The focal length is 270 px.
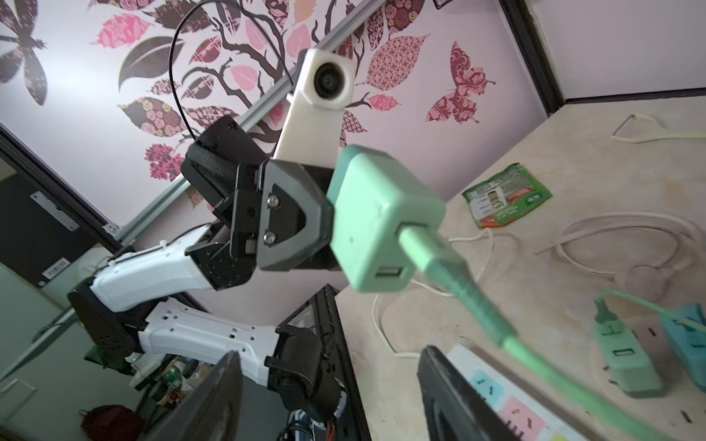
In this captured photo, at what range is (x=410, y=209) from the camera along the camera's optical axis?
0.293 feet

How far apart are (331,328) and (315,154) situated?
496 millimetres

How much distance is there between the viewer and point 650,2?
47.9cm

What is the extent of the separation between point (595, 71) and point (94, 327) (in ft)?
3.294

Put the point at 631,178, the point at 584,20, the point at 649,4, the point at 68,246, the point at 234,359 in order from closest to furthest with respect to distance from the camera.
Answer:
1. the point at 234,359
2. the point at 631,178
3. the point at 649,4
4. the point at 584,20
5. the point at 68,246

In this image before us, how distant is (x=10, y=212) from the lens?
0.571 m

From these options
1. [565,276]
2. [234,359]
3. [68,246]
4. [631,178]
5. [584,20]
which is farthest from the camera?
[68,246]

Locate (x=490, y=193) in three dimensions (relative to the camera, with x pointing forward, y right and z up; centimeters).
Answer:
(59.9, 28.4, 5.5)

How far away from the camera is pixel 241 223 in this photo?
0.587 ft

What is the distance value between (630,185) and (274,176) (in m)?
0.533

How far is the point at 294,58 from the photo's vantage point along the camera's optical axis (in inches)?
22.82

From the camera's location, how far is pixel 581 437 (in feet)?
0.870

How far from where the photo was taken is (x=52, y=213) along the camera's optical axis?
621 mm

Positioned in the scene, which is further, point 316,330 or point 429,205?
point 316,330

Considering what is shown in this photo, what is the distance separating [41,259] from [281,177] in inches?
33.84

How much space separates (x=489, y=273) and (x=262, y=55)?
1.954ft

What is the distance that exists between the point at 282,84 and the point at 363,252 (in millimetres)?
569

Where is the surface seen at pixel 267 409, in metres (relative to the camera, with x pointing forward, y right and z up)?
(0.556, -0.175, -0.354)

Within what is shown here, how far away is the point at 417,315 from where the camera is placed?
50.2 centimetres

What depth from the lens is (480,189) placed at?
2.055 ft

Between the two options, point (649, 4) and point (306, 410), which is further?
point (649, 4)

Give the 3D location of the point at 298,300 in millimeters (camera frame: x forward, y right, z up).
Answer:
(767, -156, -208)

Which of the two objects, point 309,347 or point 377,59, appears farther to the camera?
point 377,59
